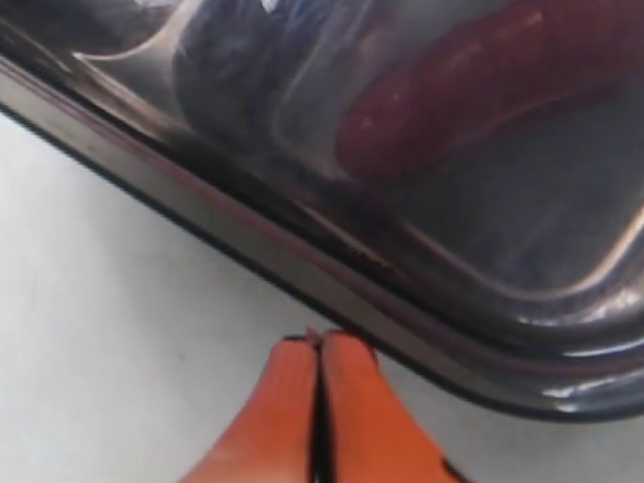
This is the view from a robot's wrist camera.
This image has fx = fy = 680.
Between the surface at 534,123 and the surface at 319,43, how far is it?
about 2.6 inches
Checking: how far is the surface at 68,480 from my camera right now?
about 8.5 inches
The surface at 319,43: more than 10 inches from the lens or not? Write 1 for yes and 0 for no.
0
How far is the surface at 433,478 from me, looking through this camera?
about 3.0 inches
